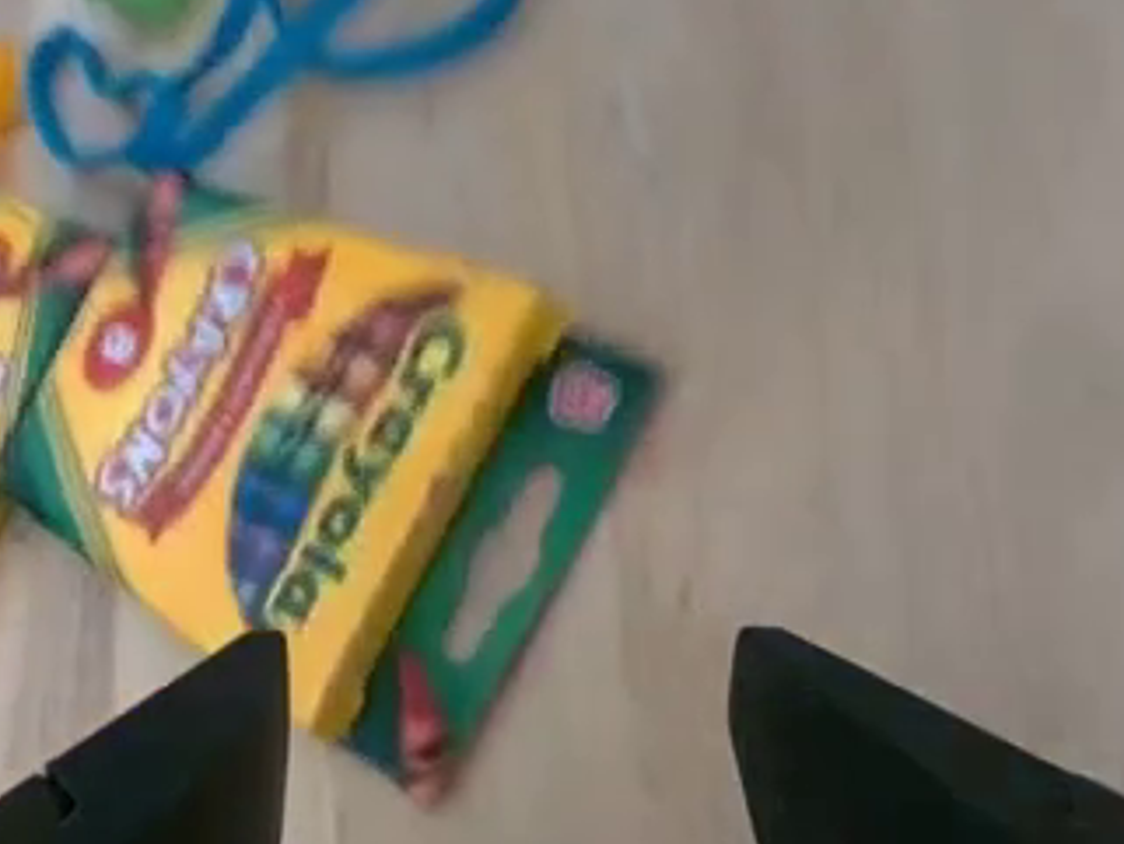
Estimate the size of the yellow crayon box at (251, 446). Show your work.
Actual span ≈ 7.0 cm
Edges: (162, 614), (364, 237)
Span in the image = √((364 − 162)² + (614 − 237)²) = 428 px
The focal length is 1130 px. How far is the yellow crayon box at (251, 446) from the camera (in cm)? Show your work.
Depth = focal length × actual span ÷ span in the image = 1130 × 7.0 ÷ 428 = 18.5 cm
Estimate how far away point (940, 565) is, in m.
0.132
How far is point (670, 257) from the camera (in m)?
0.165
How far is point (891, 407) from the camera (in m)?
0.141
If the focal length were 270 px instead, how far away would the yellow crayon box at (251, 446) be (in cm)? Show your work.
Depth = focal length × actual span ÷ span in the image = 270 × 7.0 ÷ 428 = 4.4 cm
